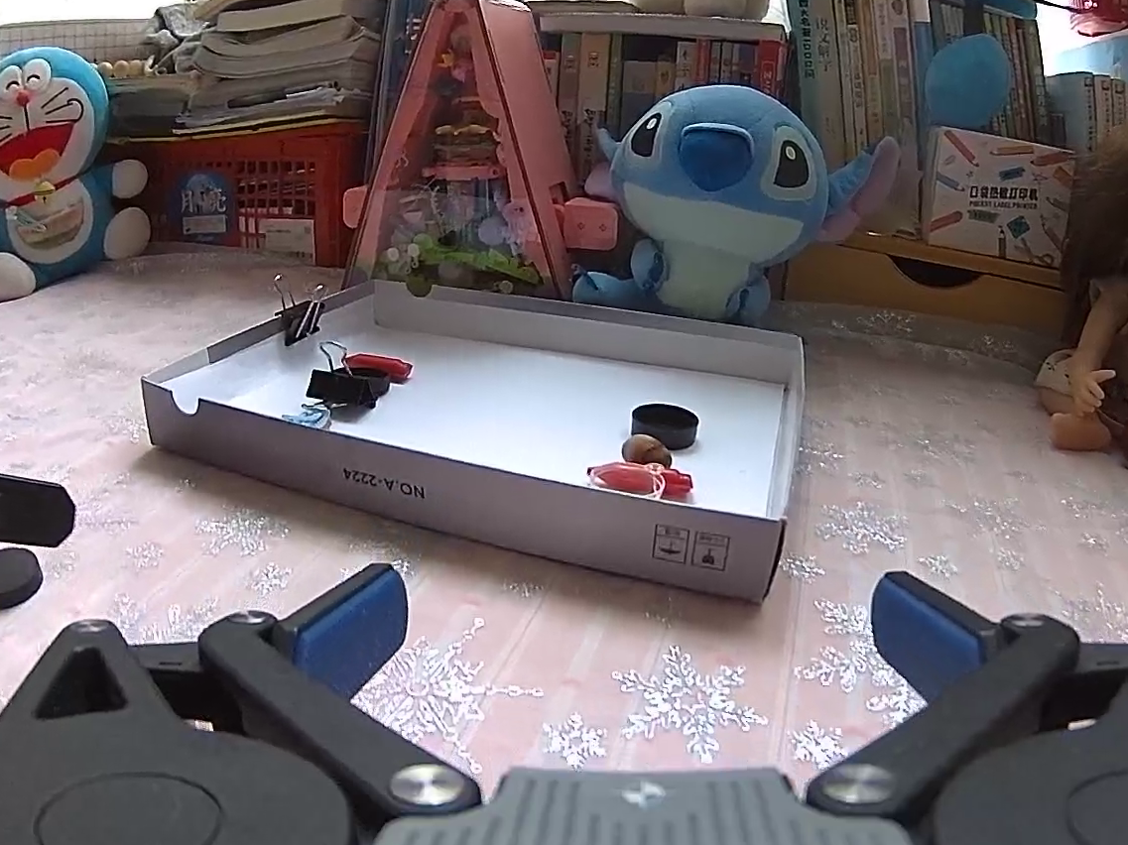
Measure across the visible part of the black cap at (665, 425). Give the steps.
Actual span ≈ 3.4 cm
Endpoints: (631, 419), (696, 432)
Apparent span = √((696 − 631)² + (432 − 419)²) = 66 px
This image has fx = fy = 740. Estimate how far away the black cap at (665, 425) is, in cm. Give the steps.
Depth = focal length × actual span / apparent span = 740 × 3.4 / 66 = 38.1 cm
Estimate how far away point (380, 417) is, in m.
0.368
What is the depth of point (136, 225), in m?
0.602
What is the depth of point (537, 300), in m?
0.484
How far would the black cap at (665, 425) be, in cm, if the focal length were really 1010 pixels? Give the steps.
Depth = focal length × actual span / apparent span = 1010 × 3.4 / 66 = 52.0 cm
